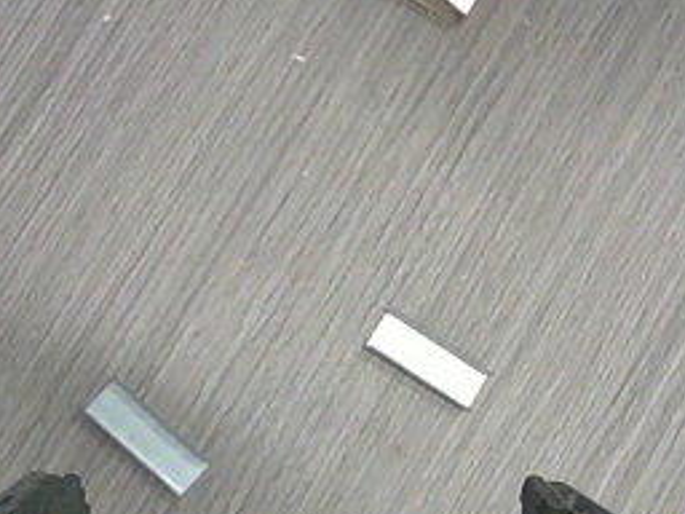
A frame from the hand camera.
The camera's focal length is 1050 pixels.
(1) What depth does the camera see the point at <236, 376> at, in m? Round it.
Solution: around 0.29 m
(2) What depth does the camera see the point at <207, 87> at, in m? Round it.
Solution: around 0.30 m
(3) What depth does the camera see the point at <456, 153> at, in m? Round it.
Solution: around 0.31 m
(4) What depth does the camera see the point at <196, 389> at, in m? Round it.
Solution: around 0.29 m
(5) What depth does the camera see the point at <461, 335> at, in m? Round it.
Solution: around 0.31 m
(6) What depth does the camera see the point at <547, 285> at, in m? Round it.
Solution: around 0.31 m
